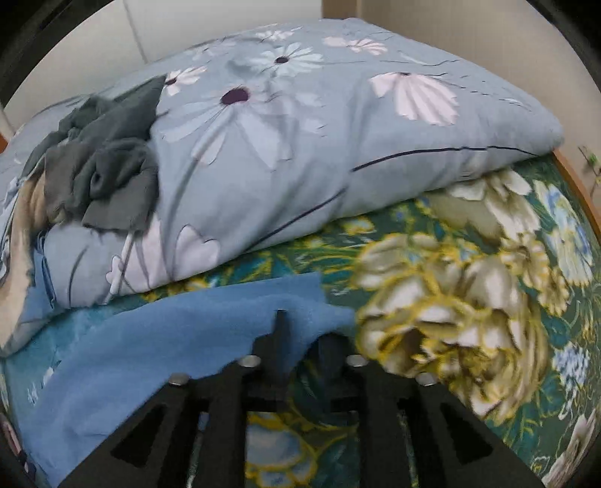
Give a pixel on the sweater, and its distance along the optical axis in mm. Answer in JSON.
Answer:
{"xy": [180, 330], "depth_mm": 137}

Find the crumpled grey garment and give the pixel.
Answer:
(109,165)

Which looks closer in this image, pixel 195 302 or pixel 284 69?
pixel 195 302

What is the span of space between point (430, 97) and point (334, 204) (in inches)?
6.92

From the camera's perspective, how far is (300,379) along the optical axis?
0.462ft

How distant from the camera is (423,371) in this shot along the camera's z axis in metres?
0.134

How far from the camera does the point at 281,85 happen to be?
0.609 ft

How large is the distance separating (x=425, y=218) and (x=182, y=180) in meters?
0.210

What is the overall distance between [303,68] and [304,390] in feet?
1.381

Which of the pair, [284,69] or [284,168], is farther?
[284,69]

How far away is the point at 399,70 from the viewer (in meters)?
0.191

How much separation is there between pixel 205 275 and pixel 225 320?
55 millimetres

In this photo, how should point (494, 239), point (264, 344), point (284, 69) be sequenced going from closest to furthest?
1. point (264, 344)
2. point (494, 239)
3. point (284, 69)

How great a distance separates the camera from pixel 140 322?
0.142m

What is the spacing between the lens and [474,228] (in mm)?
177

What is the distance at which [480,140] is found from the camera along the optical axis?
0.165 m

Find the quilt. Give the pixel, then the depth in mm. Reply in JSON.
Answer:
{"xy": [337, 131], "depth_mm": 162}

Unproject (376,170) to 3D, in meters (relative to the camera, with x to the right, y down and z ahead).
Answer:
(0.061, -0.067, 0.164)

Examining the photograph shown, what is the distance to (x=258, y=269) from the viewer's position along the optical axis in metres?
0.176

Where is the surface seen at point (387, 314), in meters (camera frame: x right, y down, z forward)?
(0.065, 0.043, 0.155)
